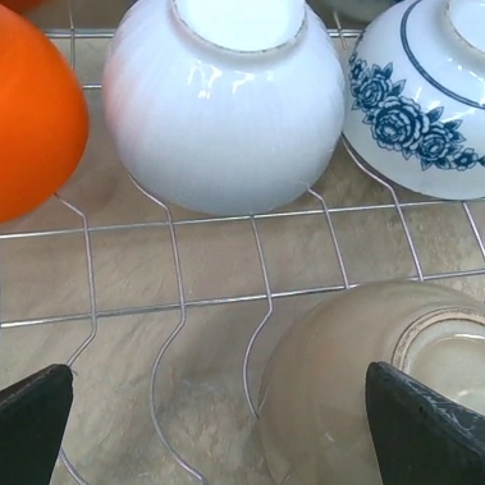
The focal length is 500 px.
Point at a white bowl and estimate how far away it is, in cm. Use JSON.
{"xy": [223, 76], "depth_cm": 19.0}
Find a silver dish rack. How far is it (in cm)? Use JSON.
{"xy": [81, 17], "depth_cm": 25.9}
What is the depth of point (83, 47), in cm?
31.7
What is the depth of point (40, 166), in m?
0.205
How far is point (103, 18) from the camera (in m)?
0.263
